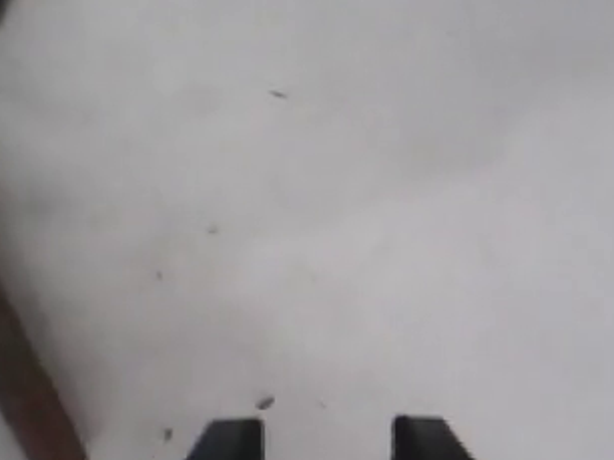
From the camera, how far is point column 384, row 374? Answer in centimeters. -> 21.5
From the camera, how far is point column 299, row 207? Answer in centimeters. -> 18.6
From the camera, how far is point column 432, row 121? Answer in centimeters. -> 19.2
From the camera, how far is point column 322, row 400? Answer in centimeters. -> 21.0
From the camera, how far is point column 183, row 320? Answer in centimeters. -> 18.5
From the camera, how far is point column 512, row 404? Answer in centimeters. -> 23.9
